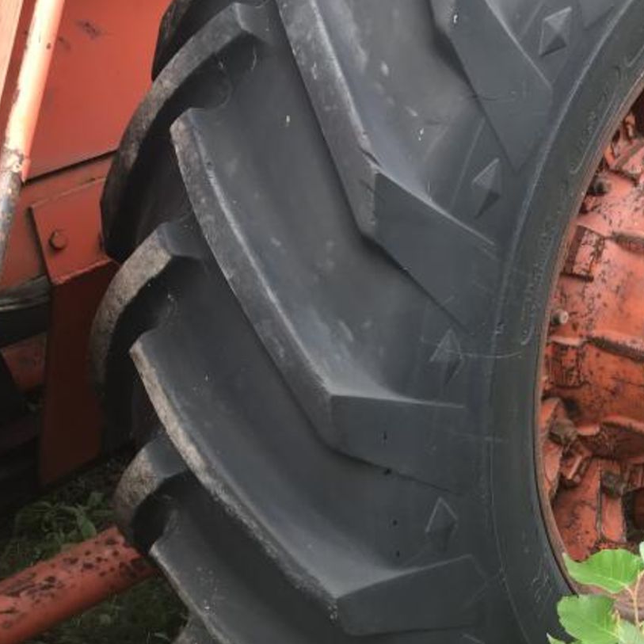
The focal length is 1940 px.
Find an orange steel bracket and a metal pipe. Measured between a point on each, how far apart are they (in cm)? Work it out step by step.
Orange steel bracket: at (71, 326), depth ≈ 288.1 cm
Metal pipe: at (30, 603), depth ≈ 276.2 cm
Offset in the image plane ≈ 39.1 cm
Depth offset = 288.1 − 276.2 = 11.9 cm
Distance = √(offset in the image plane² + depth offset²) = √(39.1² + 11.9²) = 40.9 cm
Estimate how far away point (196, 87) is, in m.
2.393
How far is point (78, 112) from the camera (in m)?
2.845
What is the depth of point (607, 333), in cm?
279.2
